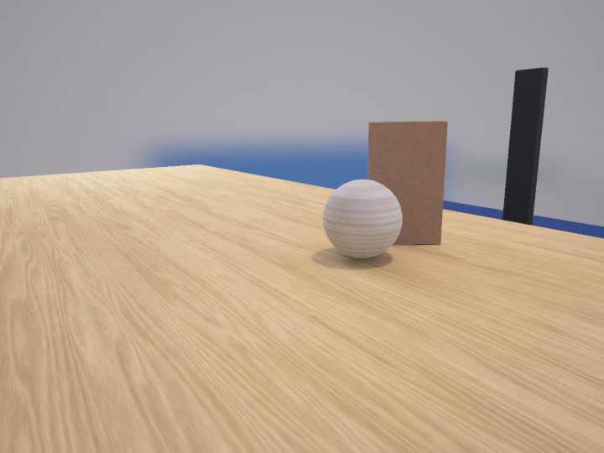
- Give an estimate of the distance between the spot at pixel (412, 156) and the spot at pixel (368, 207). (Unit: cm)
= 8.7
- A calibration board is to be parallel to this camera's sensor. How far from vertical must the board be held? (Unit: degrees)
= 13
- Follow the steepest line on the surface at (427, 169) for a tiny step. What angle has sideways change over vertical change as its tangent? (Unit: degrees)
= 0
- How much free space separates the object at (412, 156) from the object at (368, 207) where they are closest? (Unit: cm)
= 0.7
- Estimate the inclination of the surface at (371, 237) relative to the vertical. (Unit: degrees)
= 15
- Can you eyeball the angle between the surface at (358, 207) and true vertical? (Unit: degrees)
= 27
